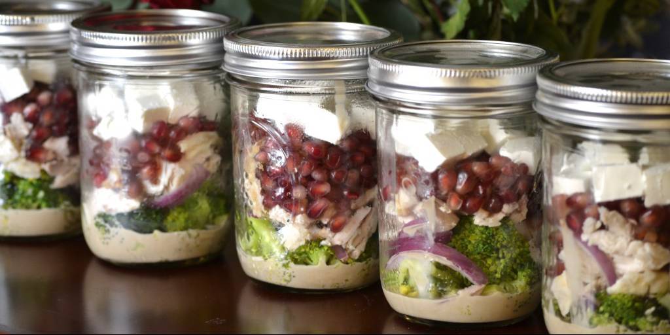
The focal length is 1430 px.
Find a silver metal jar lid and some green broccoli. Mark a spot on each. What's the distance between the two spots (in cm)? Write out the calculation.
Silver metal jar lid: at (457, 72), depth ≈ 65.8 cm
Green broccoli: at (497, 254), depth ≈ 68.0 cm
Offset in the image plane ≈ 8.8 cm
Depth offset = 68.0 - 65.8 = 2.2 cm
Total distance = sqrt(offset in the image plane^2 + depth offset^2) = sqrt(8.8^2 + 2.2^2) = 9.1 cm
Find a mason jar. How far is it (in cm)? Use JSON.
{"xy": [459, 178], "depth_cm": 66.8}
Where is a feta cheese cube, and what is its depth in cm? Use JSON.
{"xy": [617, 182], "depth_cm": 62.6}
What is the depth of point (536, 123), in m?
0.683
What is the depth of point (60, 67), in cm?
82.5
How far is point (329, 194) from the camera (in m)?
0.719
